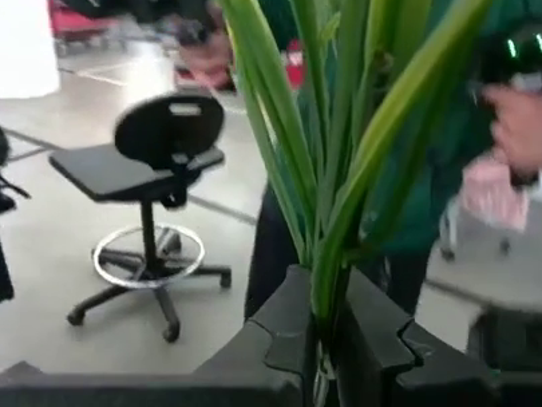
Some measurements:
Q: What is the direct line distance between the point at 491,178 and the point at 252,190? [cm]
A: 143 centimetres
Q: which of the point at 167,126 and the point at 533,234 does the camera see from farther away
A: the point at 533,234
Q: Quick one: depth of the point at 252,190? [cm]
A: 287 centimetres
